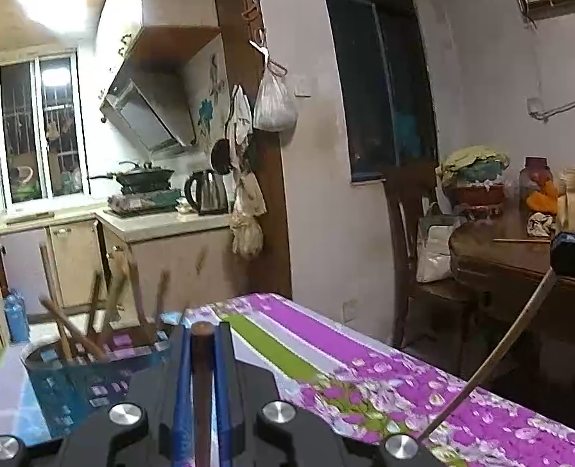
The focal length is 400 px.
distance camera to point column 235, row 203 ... 1.6 meters.
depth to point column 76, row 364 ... 0.3 meters.
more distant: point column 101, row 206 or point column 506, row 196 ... Point column 101, row 206.
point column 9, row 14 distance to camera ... 1.9 meters.
